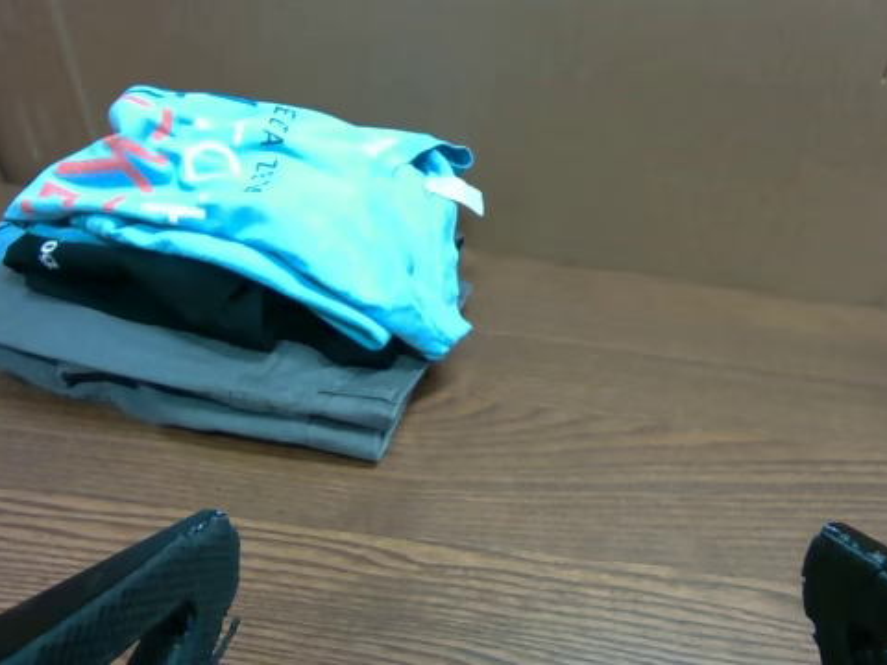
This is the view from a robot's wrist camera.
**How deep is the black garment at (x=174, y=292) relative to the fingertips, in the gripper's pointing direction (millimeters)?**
231 millimeters more.

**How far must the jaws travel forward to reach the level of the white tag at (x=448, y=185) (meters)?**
About 0.373 meters, forward only.

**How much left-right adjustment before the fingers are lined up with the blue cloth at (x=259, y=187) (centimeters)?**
Should be 15.6 centimeters left.

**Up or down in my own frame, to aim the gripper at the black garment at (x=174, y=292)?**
The gripper should go down.

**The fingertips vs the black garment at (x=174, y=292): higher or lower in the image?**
The fingertips are lower in the image.

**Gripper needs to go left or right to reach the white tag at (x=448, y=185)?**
Left for the white tag at (x=448, y=185).

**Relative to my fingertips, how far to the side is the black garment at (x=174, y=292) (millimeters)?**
That's 192 millimeters left.

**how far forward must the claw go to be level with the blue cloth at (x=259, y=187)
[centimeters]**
27.8 centimeters in the pointing direction.

